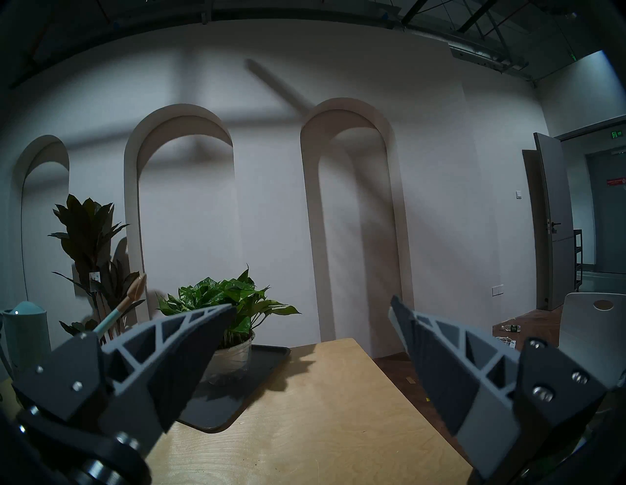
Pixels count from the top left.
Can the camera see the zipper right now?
No.
Can you see whether pixel <542, 188> or pixel <322, 227> is farther from the camera?
Pixel <542, 188>.
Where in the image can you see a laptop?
Not in view.
camera to the potted plant at <230, 297> distance pls
Measure in meters.
Approximately 0.57 m.
Looking at this photo, what's the depth of pixel <501, 336>? Measure in meters.
Approximately 1.99 m.
